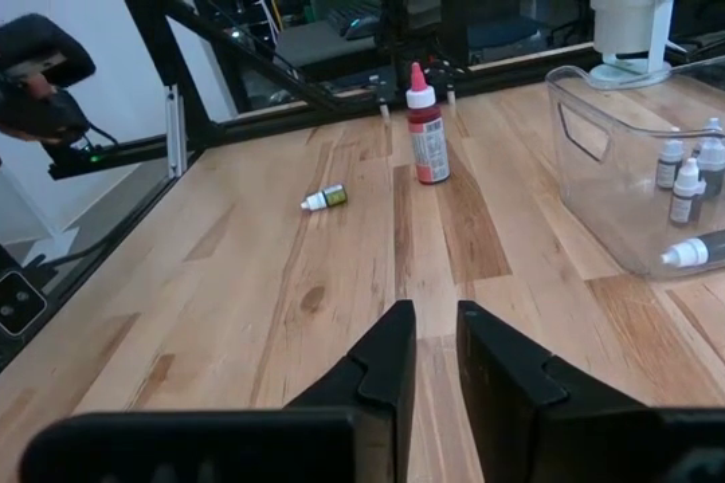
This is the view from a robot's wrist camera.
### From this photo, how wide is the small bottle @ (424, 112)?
Something like 3 cm.

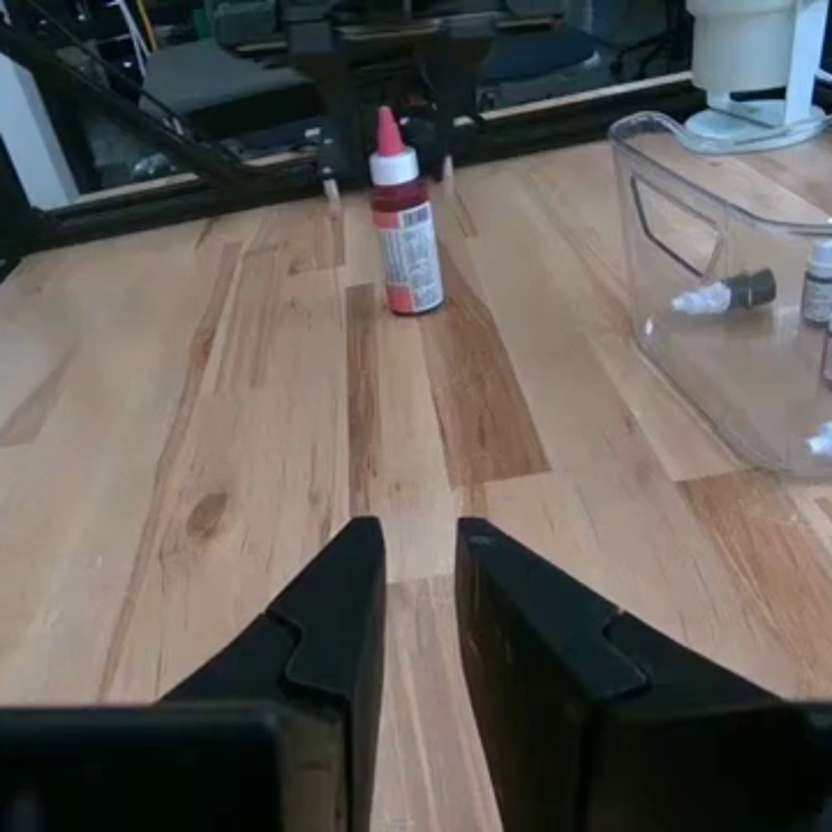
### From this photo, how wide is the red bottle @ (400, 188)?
Something like 3 cm.

